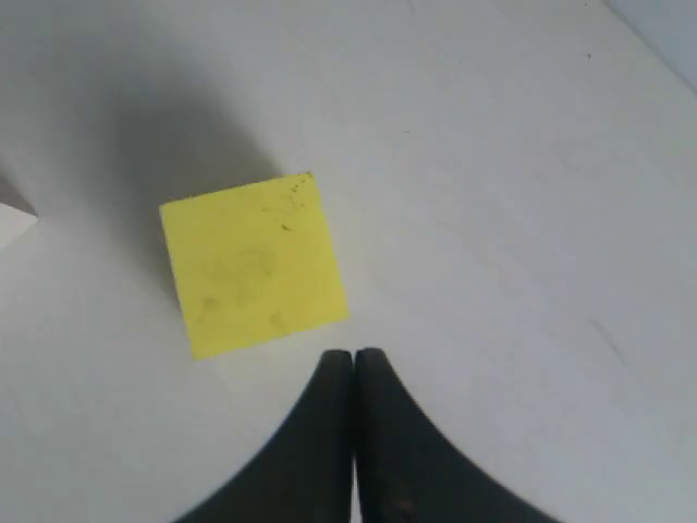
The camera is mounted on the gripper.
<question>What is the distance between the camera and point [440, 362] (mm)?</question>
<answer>267 mm.</answer>
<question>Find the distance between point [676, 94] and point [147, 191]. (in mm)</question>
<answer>293 mm.</answer>
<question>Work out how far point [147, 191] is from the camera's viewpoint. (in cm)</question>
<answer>25.8 cm.</answer>
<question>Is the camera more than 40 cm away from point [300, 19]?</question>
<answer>Nope.</answer>
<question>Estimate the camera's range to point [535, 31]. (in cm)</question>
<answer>30.0 cm.</answer>
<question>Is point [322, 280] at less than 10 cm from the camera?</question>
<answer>Nope.</answer>
